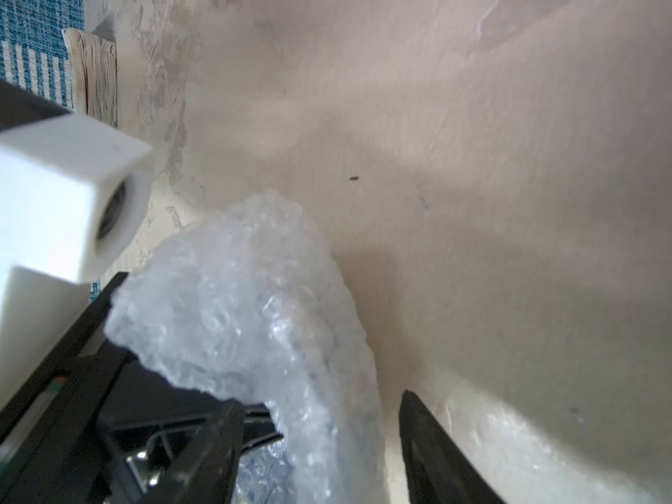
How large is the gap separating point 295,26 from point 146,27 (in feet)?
0.726

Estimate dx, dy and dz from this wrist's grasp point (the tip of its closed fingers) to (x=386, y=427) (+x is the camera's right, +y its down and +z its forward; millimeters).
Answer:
(29, 30, 45)

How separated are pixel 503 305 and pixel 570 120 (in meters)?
0.058

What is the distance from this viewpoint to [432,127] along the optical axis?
4.44 inches

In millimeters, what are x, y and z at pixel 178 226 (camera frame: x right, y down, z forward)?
(-153, -23, 265)

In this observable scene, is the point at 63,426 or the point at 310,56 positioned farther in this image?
the point at 310,56

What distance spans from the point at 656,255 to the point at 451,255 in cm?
5.3

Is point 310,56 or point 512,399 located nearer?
point 512,399

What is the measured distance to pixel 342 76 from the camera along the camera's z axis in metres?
0.135

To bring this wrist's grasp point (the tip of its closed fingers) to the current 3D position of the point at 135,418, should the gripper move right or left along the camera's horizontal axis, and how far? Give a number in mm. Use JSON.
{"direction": "left", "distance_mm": 62}

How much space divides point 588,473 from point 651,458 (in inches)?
0.67

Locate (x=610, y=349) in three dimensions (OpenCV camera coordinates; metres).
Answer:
(0.081, 0.027, 0.088)

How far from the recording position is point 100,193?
0.198 ft

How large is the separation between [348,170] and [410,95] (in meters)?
0.040

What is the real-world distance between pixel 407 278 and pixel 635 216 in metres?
0.070

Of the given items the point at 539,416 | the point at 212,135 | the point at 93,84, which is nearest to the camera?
the point at 539,416

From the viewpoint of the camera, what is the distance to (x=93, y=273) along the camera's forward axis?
0.070m

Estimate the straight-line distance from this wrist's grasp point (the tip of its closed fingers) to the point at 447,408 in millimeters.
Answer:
57

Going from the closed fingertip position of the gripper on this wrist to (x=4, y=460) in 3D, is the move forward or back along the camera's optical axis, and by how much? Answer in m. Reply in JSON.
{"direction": "back", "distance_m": 0.022}

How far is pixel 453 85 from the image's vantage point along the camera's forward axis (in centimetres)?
10.7

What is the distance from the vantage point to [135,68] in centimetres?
29.2

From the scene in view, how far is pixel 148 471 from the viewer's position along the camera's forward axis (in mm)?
101

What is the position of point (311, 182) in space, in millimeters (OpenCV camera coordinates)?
(-14, -35, 154)

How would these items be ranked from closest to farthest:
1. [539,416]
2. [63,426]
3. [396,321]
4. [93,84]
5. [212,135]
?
[63,426] → [539,416] → [396,321] → [212,135] → [93,84]

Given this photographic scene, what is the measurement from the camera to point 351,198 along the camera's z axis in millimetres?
139

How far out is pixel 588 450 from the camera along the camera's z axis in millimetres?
94

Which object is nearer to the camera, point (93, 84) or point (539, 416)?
point (539, 416)
